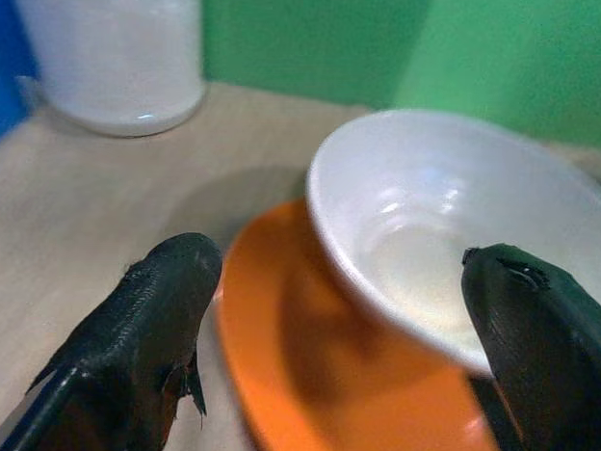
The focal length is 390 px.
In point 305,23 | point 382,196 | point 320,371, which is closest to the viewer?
point 320,371

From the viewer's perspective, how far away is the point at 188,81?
0.912ft

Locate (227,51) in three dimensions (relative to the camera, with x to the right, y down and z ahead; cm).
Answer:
(-5.8, -13.9, 31.4)

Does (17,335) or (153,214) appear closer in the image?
(17,335)

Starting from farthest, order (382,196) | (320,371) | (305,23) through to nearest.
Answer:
(305,23)
(382,196)
(320,371)

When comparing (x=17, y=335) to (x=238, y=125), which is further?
(x=238, y=125)

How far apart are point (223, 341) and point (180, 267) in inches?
4.22

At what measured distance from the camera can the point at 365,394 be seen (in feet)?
0.592

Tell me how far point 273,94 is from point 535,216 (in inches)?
9.01

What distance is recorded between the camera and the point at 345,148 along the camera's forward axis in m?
0.212

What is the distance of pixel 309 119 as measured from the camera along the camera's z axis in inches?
13.27

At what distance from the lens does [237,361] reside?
17.2cm

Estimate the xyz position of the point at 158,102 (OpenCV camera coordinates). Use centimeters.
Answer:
(-9.6, -8.3, 26.7)

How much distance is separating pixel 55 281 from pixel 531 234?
0.260 m

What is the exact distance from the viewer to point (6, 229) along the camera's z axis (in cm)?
21.8

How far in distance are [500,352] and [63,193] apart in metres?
0.250

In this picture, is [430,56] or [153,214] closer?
[153,214]

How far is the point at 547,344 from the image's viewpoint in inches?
2.68

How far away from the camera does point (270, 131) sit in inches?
12.54

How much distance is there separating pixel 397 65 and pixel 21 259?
291 millimetres

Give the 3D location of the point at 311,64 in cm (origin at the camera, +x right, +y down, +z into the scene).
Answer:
(0.9, -13.2, 31.9)

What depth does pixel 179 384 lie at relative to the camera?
0.252 ft

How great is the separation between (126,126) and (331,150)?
0.503ft
